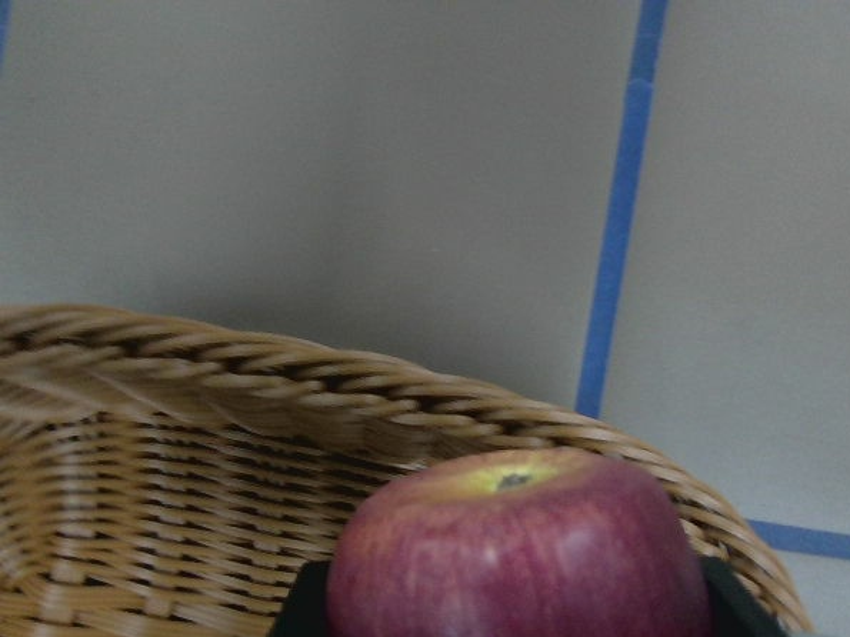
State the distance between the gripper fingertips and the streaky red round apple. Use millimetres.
roughly 33 millimeters
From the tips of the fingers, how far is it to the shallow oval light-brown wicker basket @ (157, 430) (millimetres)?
roughly 129 millimeters
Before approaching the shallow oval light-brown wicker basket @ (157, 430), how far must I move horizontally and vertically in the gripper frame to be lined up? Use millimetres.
112 millimeters left and 22 millimeters up
